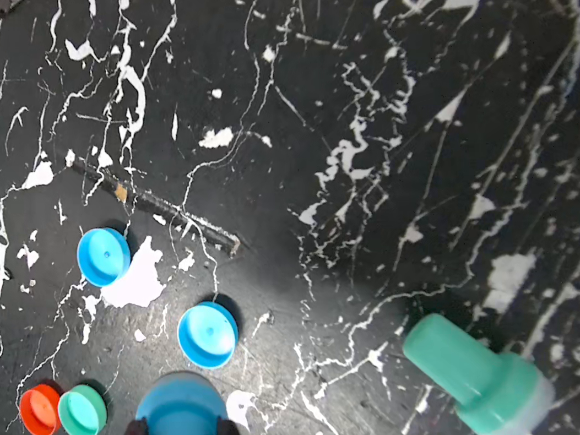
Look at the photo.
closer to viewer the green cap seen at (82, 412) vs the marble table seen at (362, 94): the marble table
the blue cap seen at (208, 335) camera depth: 0.160 meters
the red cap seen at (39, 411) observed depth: 0.178 meters
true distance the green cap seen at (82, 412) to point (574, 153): 0.227 meters
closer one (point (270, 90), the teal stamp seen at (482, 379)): the teal stamp seen at (482, 379)
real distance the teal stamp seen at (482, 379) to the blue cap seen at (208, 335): 0.097 meters
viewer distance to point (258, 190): 0.154 meters
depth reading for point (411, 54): 0.145 meters
